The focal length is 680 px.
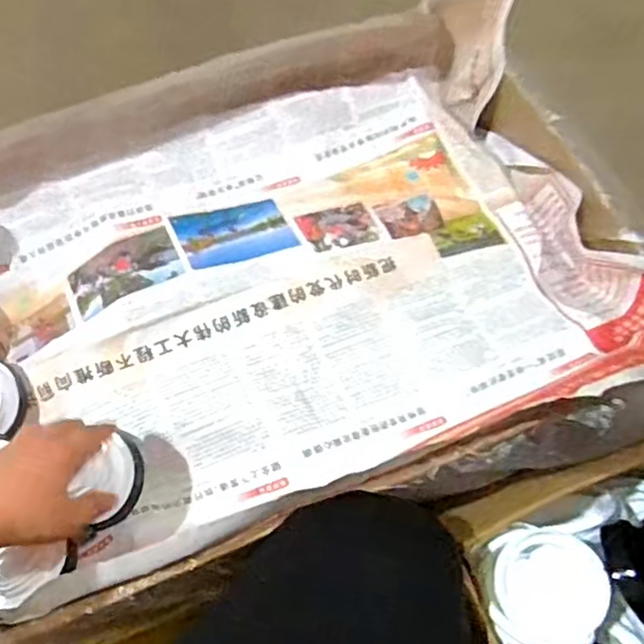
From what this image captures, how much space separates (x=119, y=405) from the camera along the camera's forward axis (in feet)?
1.88

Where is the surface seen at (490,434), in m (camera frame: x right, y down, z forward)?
(0.127, 0.095, 0.587)

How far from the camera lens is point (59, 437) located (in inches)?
18.54

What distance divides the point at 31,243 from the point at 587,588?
56.2 centimetres

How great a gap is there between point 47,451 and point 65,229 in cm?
28.0

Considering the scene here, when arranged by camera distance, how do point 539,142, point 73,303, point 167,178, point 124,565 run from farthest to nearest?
1. point 539,142
2. point 167,178
3. point 73,303
4. point 124,565

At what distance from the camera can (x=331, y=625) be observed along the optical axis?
0.60m

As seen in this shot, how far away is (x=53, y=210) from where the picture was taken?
655 millimetres

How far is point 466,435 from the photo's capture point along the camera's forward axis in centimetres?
58.0

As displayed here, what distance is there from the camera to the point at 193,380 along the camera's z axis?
0.60 m

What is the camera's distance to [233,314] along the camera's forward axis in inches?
25.18

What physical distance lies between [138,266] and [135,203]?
0.247 feet

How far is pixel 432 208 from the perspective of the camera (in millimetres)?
759

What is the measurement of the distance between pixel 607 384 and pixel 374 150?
330mm

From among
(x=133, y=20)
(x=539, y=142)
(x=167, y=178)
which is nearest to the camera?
(x=167, y=178)

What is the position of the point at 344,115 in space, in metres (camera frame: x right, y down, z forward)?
(0.011, -0.211, 0.777)

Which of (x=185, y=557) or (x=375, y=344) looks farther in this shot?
(x=375, y=344)

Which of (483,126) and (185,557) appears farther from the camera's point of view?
(483,126)

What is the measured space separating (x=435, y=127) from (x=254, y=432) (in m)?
0.39

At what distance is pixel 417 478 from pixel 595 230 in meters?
0.32

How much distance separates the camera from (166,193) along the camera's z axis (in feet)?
2.27

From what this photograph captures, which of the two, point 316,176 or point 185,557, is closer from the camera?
point 185,557

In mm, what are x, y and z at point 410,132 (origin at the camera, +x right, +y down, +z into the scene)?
(77, -191, 785)
